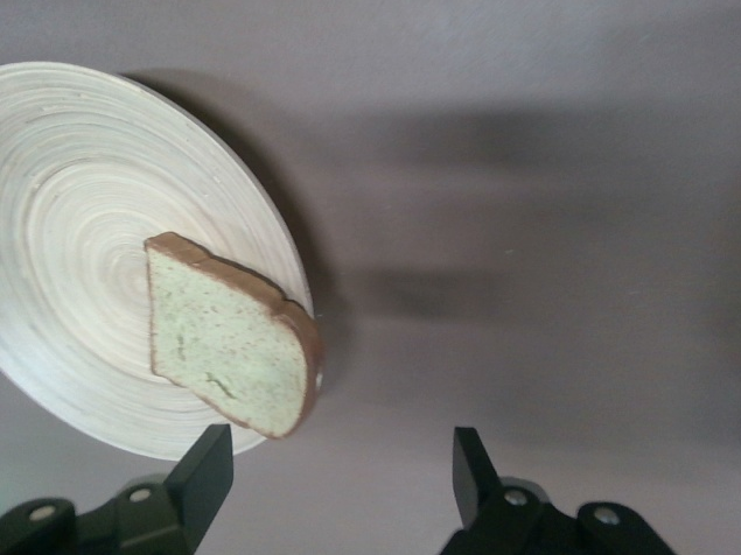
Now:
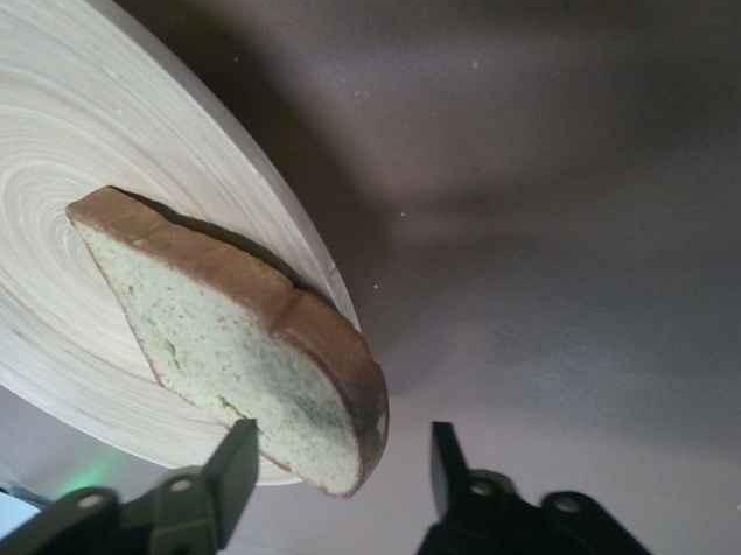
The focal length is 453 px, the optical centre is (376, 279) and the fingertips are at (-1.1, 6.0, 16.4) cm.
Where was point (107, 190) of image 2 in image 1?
[170, 234]
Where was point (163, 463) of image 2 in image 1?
[123, 446]
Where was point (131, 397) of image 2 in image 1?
[111, 388]
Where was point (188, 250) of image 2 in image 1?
[226, 272]
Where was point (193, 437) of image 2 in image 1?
[156, 424]
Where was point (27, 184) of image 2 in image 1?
[107, 222]
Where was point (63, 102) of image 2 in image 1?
[164, 180]
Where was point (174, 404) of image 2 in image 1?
[149, 395]
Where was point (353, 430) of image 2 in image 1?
[306, 375]
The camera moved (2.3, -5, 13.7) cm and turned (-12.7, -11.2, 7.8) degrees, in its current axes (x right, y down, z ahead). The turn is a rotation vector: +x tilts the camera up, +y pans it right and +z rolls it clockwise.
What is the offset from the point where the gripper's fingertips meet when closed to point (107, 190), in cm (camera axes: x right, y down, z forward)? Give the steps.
Same point in image 1: (170, 234)
Lens distortion: small
Corrected for the turn = (170, 234) rotated by (12.7, 11.2, -7.8) degrees = (253, 158)
Disparity in x = 253 − 107 = 146 px
Pixels from centre = 253 − 376 = -123 px
Depth = (focal length × move right − pixels from centre × move ahead) / disparity = (453 × 2.3 − (-123) × 13.7) / 146 = (1041.9 − (-1685.1)) / 146 = 2727 / 146 = 18.7 cm
Right of the camera = (x − centre x) × depth / focal length = (107 − 376) × 18.7 / 453 = -11.1 cm
Down from the camera = (y − centre y) × depth / focal length = (190 − 279) × 18.7 / 453 = -3.7 cm
Offset = (right, down, depth) − fingertips = (-11.1, -3.7, 18.7) − (-1.1, 6.0, 16.4) = (-10.0, -9.7, 2.3) cm
Between the fingers? no
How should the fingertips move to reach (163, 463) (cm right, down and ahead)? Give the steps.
Same point in image 1: (123, 446)
Lens distortion: small
Corrected for the turn = (123, 446) rotated by (12.7, 11.2, -7.8) degrees = (254, 353)
Disparity in y = 353 − 463 = -110 px
Pixels from centre = 353 − 279 = 74 px
Depth = (focal length × move down − pixels from centre × move ahead) / disparity = (453 × (-5) − 74 × 13.7) / (-110) = (-2265 − 1013.8) / (-110) = -3278.8 / (-110) = 29.8 cm
Right of the camera ≈ -14.1 cm
Down from the camera ≈ 12.2 cm
Offset = (right, down, depth) − fingertips = (-14.1, 12.2, 29.8) − (-1.1, 6.0, 16.4) = (-13.0, 6.2, 13.4) cm
Between the fingers? no
